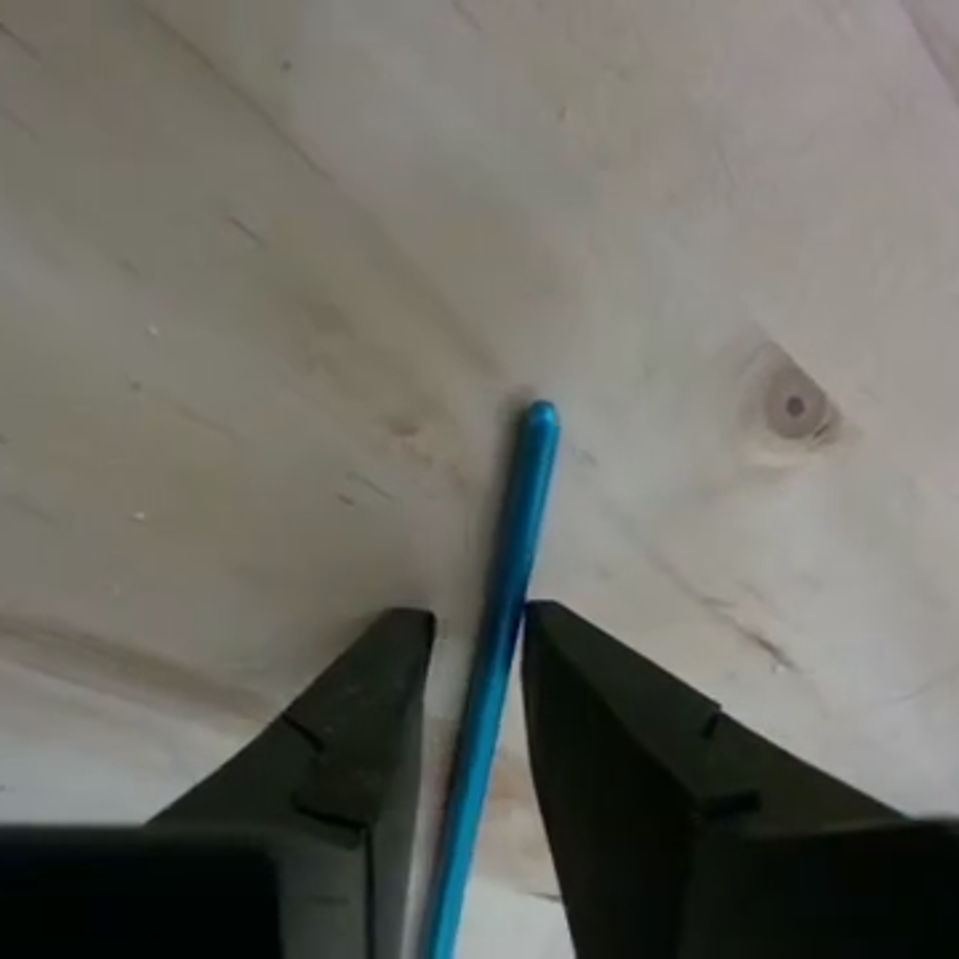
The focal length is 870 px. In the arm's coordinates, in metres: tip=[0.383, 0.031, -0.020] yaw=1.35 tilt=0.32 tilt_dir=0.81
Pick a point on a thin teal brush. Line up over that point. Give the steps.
Thin teal brush: pixel (510, 544)
Going straight down, the gripper lands at: (464, 627)
Gap right in the image ≈ 0.006 m
Gap up in the image ≈ 0.012 m
Image right, in the arm's axes = (cos(yaw), sin(yaw)) = (cos(1.35), sin(1.35)) = (0.219, 0.976)
Image up, in the arm's axes = (-sin(yaw), cos(yaw)) = (-0.976, 0.219)
Move = gap right × image right + gap up × image up = 0.006 × (0.219, 0.976) + 0.012 × (-0.976, 0.219) = (-0.010, 0.008) m
New position = tip + move = (0.383, 0.031) + (-0.010, 0.008) = (0.373, 0.039) m
Length of the move = √((-0.010)² + 0.008²) = 0.013 m
Lined up before the move (within 0.02 m)? 0.013 < 0.02, so yes
